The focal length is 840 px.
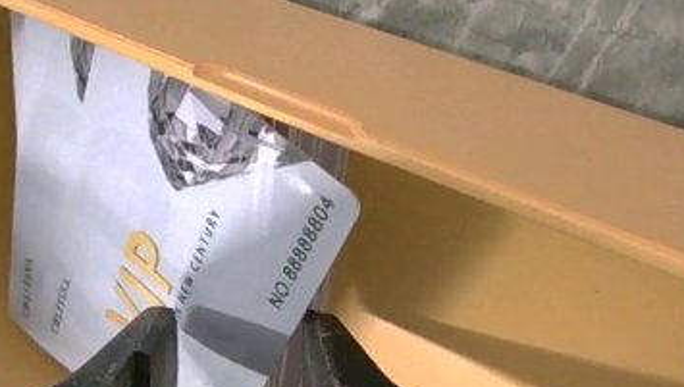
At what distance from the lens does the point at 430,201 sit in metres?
0.143

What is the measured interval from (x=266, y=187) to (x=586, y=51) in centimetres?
5.1

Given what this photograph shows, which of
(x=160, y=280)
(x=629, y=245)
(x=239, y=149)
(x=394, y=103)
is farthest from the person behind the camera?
(x=160, y=280)

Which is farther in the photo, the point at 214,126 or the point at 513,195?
the point at 214,126

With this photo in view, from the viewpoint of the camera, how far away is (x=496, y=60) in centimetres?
13.4

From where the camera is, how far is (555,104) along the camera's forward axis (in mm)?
115

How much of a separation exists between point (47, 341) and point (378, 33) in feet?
0.347

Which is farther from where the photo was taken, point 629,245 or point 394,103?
point 394,103

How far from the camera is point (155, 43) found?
0.112 meters

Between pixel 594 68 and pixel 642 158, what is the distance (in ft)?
0.088

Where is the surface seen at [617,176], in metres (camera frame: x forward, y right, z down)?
(0.097, 0.031, -0.002)

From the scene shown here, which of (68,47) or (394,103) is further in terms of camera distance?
(68,47)

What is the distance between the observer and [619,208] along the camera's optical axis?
0.089 metres

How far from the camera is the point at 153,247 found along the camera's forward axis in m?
0.148

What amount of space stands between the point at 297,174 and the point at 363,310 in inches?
1.75

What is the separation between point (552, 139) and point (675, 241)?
23mm

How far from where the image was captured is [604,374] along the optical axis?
0.139 meters

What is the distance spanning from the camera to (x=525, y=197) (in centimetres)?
8.8

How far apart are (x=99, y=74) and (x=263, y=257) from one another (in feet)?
0.138

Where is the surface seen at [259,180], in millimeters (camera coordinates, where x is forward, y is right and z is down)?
(129, -13, -2)

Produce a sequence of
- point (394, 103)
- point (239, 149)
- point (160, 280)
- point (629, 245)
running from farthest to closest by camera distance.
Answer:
point (160, 280) → point (239, 149) → point (394, 103) → point (629, 245)

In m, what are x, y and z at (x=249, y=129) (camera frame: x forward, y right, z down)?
(0.127, -0.014, -0.010)

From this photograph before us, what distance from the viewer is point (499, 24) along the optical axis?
131 mm
